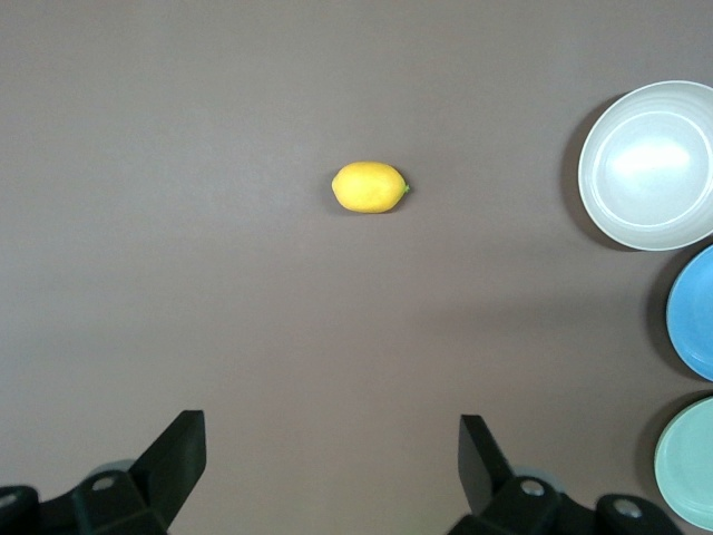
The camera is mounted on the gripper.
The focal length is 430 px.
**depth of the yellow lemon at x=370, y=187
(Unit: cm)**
Estimated at 50.9 centimeters.

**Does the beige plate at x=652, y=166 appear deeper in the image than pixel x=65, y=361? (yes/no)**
No

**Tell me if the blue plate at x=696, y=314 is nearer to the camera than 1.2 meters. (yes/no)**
Yes

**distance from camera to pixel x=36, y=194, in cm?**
Roughly 59.8 centimeters from the viewpoint.

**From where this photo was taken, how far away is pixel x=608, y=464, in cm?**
The camera is 59.6 centimeters from pixel x=608, y=464.

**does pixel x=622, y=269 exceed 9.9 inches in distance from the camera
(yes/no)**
Yes

